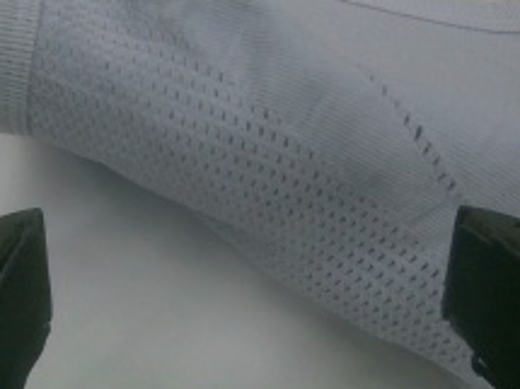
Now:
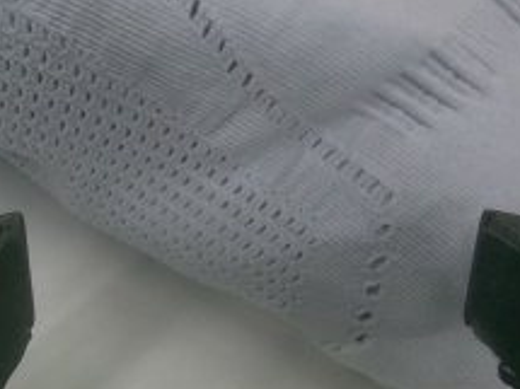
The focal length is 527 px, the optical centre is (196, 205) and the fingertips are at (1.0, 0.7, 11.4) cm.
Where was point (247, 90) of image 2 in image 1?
[449, 194]
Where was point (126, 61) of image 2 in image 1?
[359, 171]
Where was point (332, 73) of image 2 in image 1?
[518, 183]
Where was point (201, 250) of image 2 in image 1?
[388, 312]
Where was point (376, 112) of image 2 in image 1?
out of view
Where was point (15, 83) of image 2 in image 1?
[263, 181]
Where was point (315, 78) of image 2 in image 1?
[504, 186]
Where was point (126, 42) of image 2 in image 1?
[362, 157]
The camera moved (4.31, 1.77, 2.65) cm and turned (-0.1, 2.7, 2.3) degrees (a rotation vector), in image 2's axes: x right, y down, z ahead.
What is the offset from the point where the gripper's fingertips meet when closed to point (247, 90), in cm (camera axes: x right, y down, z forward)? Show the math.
Match in image 1: (449, 194)
Lens distortion: small
Without the rotation = (449, 194) rotated by (0.1, -2.7, -2.3) degrees = (418, 184)
Shift in x = 418 - 247 = 171 px
Pixels from centre = 418 - 196 = 222 px
Depth = (focal length * move right - pixels from centre * move ahead) / shift = (527 * 4.31 - 222 * 2.65) / 171 = (2271.37 - 588.3) / 171 = 1683.07 / 171 = 9.8 cm
Right of the camera = (x - centre x) * depth / focal length = (247 - 196) * 9.8 / 527 = 0.9 cm
Down from the camera = (y - centre y) * depth / focal length = (90 - 205) * 9.8 / 527 = -2.1 cm
From the fingertips = (right, down, depth) - fingertips = (0.9, -2.1, 9.8) - (1.0, 0.7, 11.4) = (-0.1, -2.8, -1.6) cm
Would closing now pinch that exact spot? no
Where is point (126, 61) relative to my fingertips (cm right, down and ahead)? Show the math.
Match in image 1: (359, 171)
Lens distortion: small
Without the rotation = (359, 171) rotated by (0.1, -2.7, -2.3) degrees = (331, 165)
Shift in x = 331 - 126 = 205 px
Pixels from centre = 331 - 196 = 135 px
Depth = (focal length * move right - pixels from centre * move ahead) / shift = (527 * 4.31 - 135 * 2.65) / 205 = (2271.37 - 357.75) / 205 = 1913.62 / 205 = 9.3 cm
Right of the camera = (x - centre x) * depth / focal length = (126 - 196) * 9.3 / 527 = -1.2 cm
Down from the camera = (y - centre y) * depth / focal length = (61 - 205) * 9.3 / 527 = -2.5 cm
From the fingertips = (right, down, depth) - fingertips = (-1.2, -2.5, 9.3) - (1.0, 0.7, 11.4) = (-2.2, -3.2, -2.1) cm
Would closing now pinch that exact spot? no
